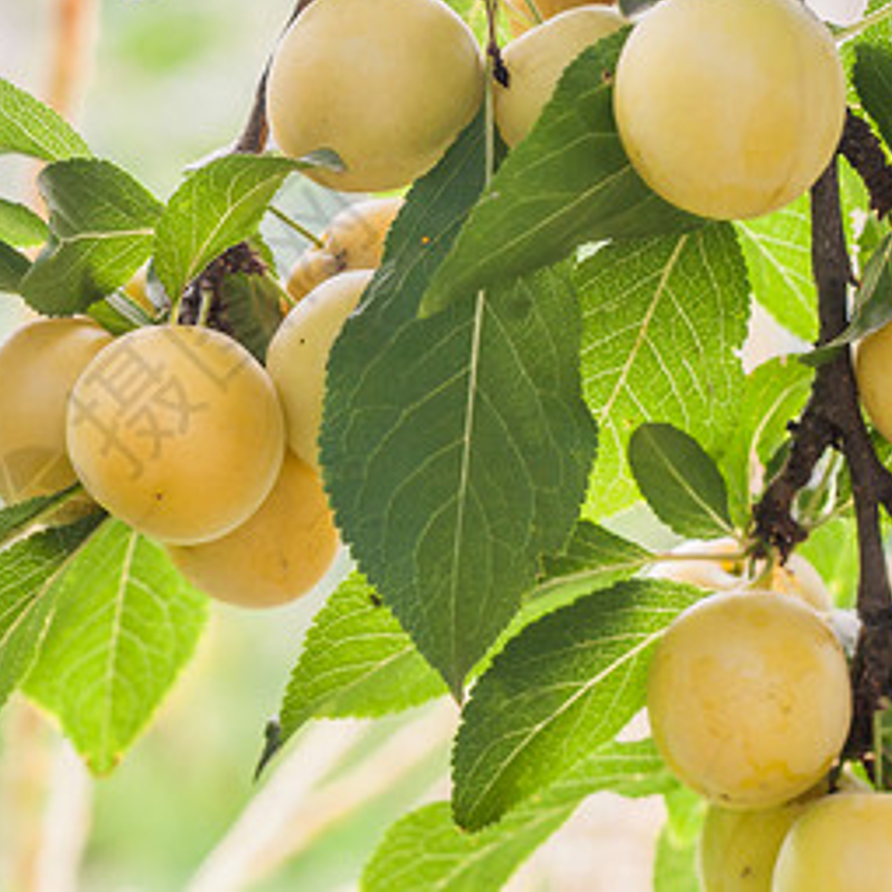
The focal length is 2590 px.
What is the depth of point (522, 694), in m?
0.375
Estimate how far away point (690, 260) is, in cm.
38.6
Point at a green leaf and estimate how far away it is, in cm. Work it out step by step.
Pixel: (456, 428)
Endpoints: (456, 680), (470, 127)
Span in the image = √((470 − 456)² + (680 − 127)²) = 553 px
True span ≈ 7.3 cm
Depth = focal length × true span / span in the image = 2590 × 7.3 / 553 = 34.2 cm
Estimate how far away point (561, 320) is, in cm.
34.9
